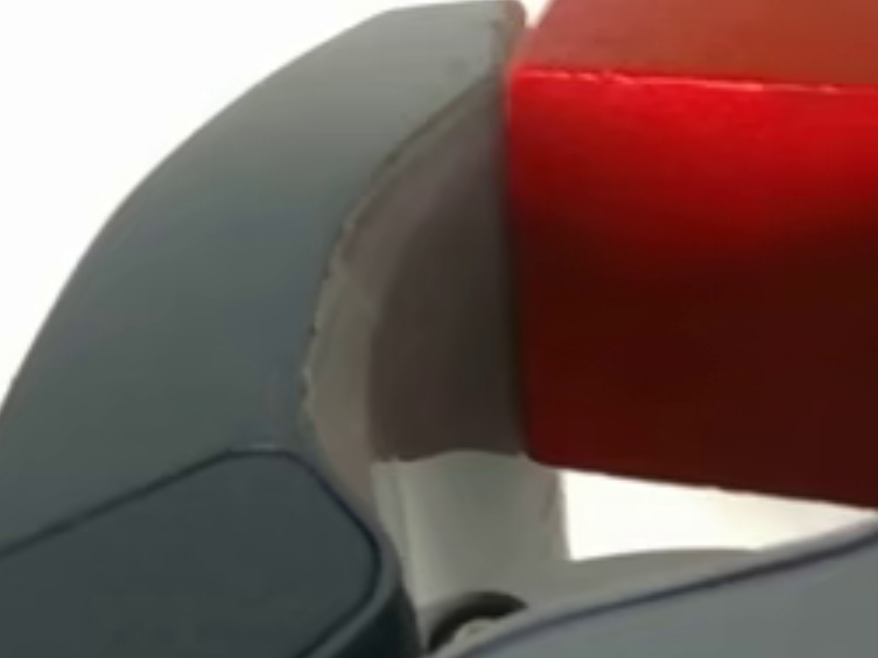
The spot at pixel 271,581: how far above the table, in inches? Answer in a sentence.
Relative to the table, the height of the spot at pixel 271,581 is 5.4 in.

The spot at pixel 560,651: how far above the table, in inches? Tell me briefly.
The spot at pixel 560,651 is 5.5 in above the table.

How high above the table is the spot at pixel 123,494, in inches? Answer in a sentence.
Relative to the table, the height of the spot at pixel 123,494 is 5.2 in.

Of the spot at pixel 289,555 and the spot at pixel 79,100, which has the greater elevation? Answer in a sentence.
Of the spot at pixel 289,555 and the spot at pixel 79,100, the spot at pixel 289,555 is higher.

